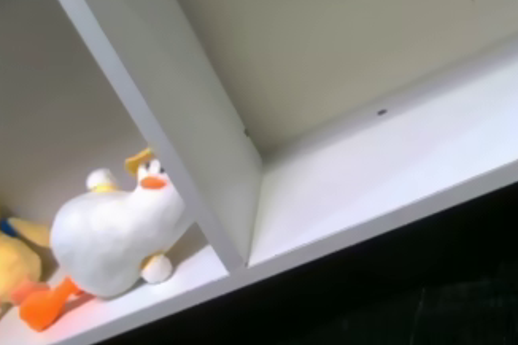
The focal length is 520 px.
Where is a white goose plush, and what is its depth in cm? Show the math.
Pixel: (116, 228)
Opposite edges: (76, 197), (117, 294)
Span in pixels = √((117 - 76)² + (294 - 197)²) = 105 px
Actual span ≈ 7.5 cm
Depth = focal length × actual span / span in pixels = 520 × 7.5 / 105 = 37.1 cm
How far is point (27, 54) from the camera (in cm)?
43.8
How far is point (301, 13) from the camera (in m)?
0.433
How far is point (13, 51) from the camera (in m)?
0.437
